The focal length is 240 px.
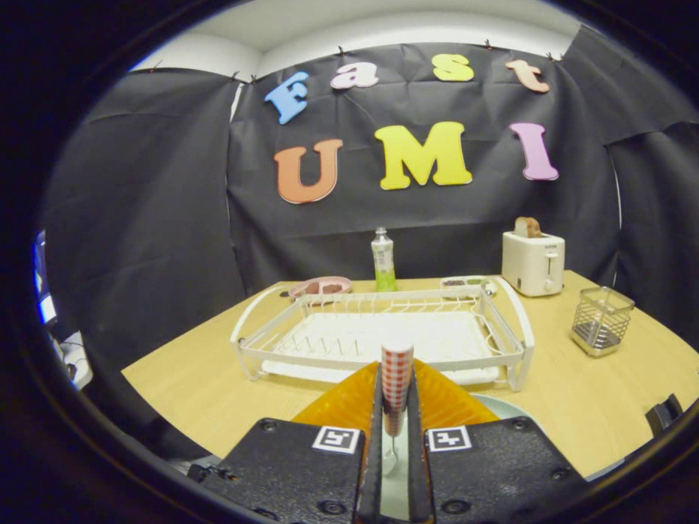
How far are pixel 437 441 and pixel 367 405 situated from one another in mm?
45

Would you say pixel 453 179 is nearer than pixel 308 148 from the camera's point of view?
Yes

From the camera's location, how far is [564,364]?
20.9 centimetres

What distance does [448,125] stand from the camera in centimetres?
74.1

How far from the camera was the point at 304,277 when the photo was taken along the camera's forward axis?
38.76 inches

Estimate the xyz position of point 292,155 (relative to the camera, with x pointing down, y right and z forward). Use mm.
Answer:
(-510, -262, 909)

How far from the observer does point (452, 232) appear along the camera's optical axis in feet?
2.63

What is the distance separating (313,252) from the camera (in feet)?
3.14

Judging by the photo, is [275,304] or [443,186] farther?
[443,186]

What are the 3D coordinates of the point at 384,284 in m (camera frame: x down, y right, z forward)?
(0.073, 0.095, 0.663)

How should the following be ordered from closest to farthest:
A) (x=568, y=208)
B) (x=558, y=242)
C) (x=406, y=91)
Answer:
(x=558, y=242) < (x=568, y=208) < (x=406, y=91)

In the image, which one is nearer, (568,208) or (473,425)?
(473,425)

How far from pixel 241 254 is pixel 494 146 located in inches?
46.14

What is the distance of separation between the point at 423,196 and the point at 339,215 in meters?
0.32

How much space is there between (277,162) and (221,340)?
822 millimetres

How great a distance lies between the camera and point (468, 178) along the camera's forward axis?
759 mm

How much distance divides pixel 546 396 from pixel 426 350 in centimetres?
21.1

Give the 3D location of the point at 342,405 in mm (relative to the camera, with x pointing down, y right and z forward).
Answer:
(74, -7, 92)

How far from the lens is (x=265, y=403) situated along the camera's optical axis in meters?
0.26

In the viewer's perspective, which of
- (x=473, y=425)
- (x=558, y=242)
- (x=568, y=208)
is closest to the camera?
(x=473, y=425)

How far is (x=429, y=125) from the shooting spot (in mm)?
762

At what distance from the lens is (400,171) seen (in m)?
0.83

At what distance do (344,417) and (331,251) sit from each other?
0.87 metres
